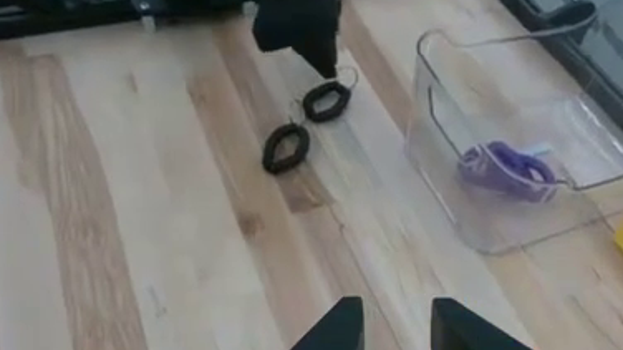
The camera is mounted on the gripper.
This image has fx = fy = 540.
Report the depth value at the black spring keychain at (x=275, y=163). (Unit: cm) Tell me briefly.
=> Estimated at 46.3cm.
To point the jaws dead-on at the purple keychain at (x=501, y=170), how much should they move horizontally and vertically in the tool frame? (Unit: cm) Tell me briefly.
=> Move 12.2cm right and 6.5cm down.
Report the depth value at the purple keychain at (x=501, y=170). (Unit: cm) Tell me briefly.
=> Estimated at 46.7cm.
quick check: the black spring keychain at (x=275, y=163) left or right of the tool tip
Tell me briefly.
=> Easy: left.
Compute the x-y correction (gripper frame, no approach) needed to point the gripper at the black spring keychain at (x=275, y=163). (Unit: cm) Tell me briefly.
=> Move 7.3cm left and 5.9cm down.
